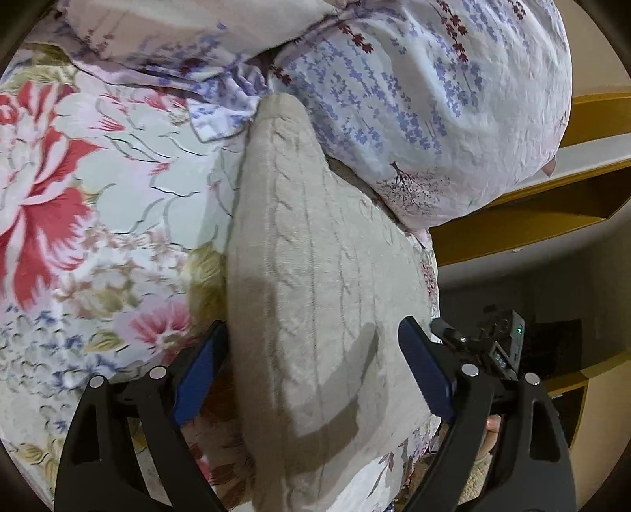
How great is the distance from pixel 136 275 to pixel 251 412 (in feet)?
0.247

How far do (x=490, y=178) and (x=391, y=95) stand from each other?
20.5cm

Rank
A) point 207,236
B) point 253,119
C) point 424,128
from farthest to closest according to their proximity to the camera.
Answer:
point 424,128
point 253,119
point 207,236

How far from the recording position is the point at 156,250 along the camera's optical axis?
0.093m

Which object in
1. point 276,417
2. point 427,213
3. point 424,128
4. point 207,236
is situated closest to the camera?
point 276,417

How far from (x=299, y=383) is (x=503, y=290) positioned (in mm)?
3463

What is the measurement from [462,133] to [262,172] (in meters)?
0.208

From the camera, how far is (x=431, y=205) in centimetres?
30.6

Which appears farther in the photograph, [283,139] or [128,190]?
[283,139]

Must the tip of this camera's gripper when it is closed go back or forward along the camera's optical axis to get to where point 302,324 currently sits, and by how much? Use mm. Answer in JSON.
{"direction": "back", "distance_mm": 36}

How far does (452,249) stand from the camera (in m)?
1.460

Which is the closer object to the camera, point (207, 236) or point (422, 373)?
point (422, 373)

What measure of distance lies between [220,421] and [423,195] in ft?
1.040

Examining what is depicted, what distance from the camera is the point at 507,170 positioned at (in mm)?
245

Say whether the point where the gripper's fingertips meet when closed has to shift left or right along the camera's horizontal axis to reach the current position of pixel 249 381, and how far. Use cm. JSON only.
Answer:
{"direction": "left", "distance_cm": 2.6}

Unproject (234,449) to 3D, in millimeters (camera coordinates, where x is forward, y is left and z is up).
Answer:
(95, 42, -102)

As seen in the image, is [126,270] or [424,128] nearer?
[126,270]

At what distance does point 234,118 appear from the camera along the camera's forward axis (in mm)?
130

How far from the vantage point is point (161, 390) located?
0.062 meters

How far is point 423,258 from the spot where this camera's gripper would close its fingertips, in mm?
434

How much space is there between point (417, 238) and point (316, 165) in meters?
0.396

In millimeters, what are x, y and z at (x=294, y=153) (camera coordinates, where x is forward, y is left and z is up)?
(125, 10, 57)

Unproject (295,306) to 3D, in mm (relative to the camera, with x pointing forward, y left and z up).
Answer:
(95, 7, -19)

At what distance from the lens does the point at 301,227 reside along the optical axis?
0.109 meters

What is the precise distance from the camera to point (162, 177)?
10.0cm

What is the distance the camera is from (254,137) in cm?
12.9

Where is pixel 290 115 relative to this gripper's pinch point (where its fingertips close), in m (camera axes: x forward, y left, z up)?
(0.001, 0.014, 0.122)
